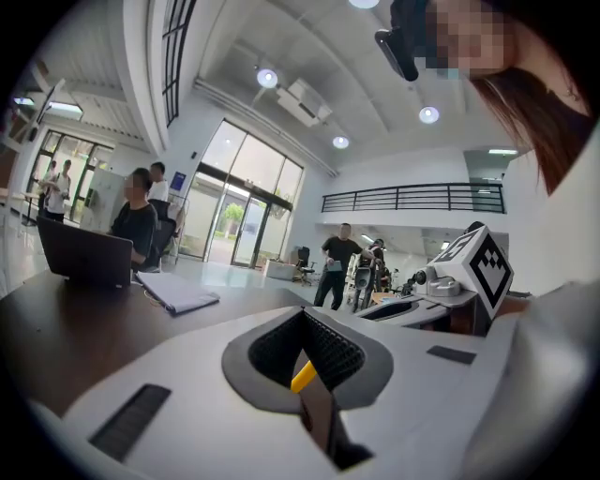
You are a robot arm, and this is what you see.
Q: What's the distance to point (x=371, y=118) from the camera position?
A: Its depth is about 358.2 centimeters.
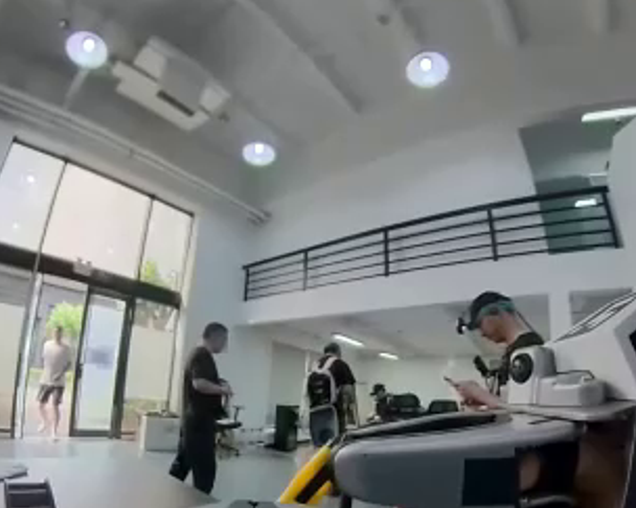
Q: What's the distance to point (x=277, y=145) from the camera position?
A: Its depth is about 631.1 centimeters.
